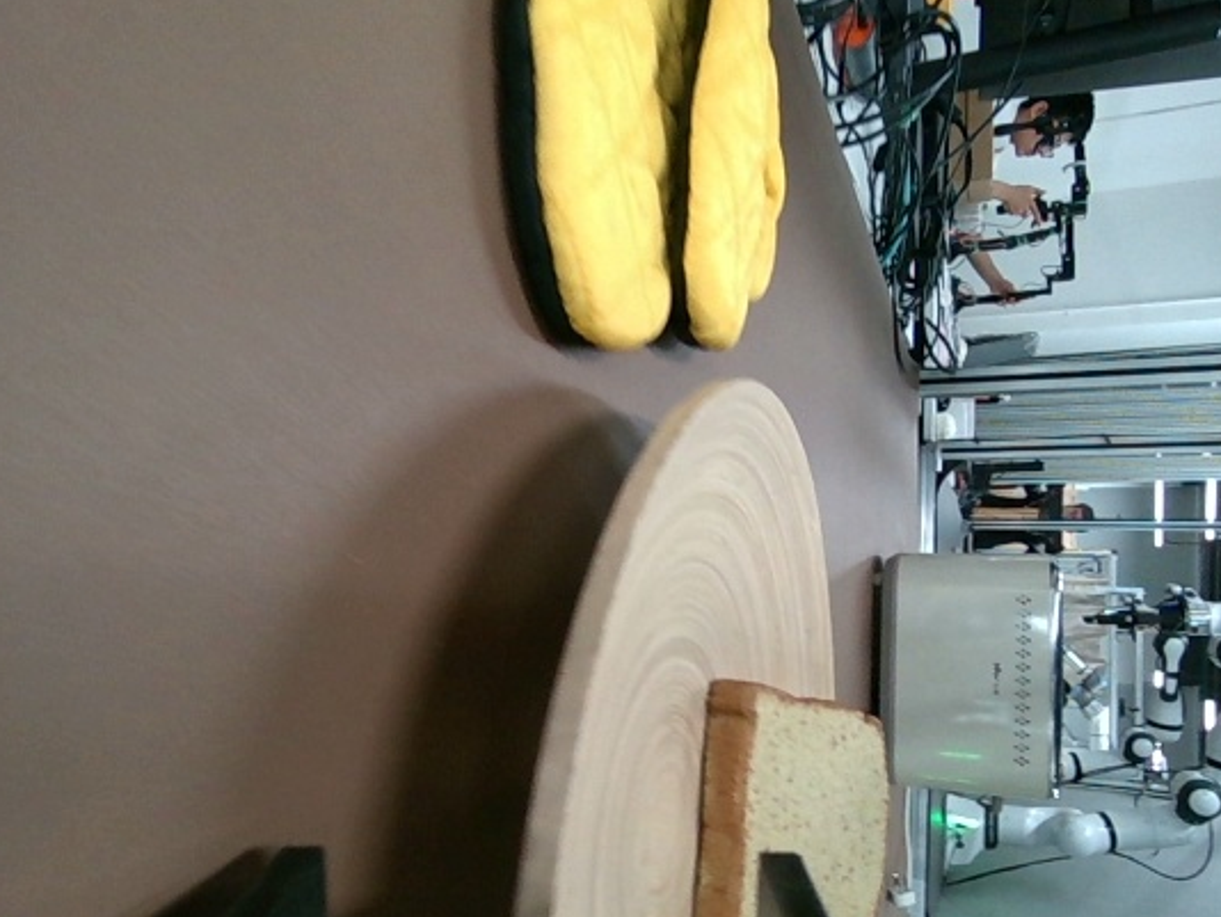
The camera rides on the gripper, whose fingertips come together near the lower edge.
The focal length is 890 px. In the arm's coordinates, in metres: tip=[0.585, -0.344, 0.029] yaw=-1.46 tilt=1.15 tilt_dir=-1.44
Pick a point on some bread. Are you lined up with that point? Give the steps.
Bread: at (799, 822)
Going straight down, the gripper lands at: (391, 851)
Offset right in the image: about 0.173 m
Offset up in the image: about -0.051 m (measured parallel to the ground, though from here the point appears above the landing spot)
Image right, in the arm's axes = (cos(yaw), sin(yaw)) = (cos(-1.46), sin(-1.46)) = (0.111, -0.994)
Image up, in the arm's axes = (-sin(yaw), cos(yaw)) = (0.994, 0.111)
Move = offset right * image right + offset up * image up = 0.173 * (0.111, -0.994) + (-0.051) * (0.994, 0.111) = (-0.031, -0.178) m
New position = tip + move = (0.585, -0.344) + (-0.031, -0.178) = (0.554, -0.522) m
Length of the move = sqrt((-0.031)^2 + (-0.178)^2) = 0.181 m
Lined up (within 0.02 m)? 0.181 >= 0.02, so no
